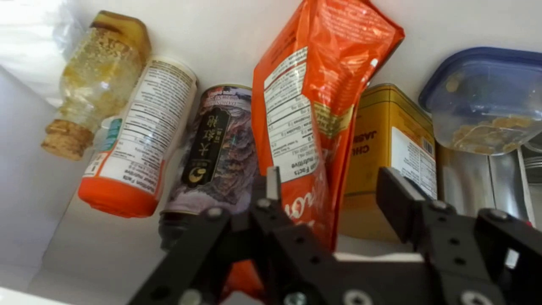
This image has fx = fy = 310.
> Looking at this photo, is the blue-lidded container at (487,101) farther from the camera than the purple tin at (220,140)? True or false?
False.
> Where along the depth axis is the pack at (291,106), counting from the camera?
About 18.3 cm.
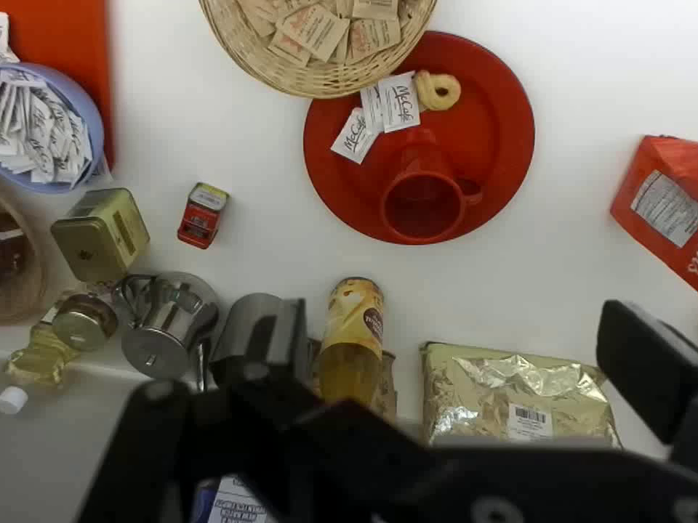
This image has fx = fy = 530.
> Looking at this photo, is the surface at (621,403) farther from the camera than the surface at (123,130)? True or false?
True.
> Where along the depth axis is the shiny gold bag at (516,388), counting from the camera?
About 75.9 cm.
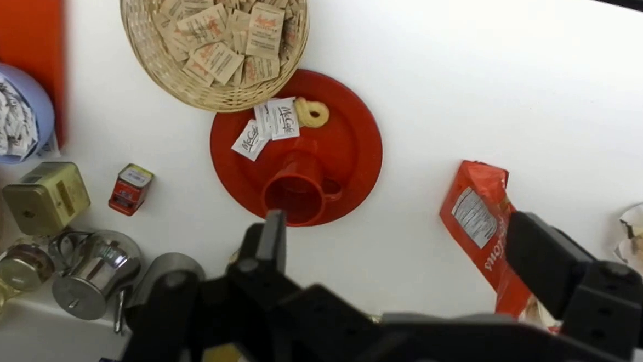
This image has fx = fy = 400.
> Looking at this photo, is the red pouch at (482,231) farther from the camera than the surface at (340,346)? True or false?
True.
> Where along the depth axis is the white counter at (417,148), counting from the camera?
About 61.0 cm.
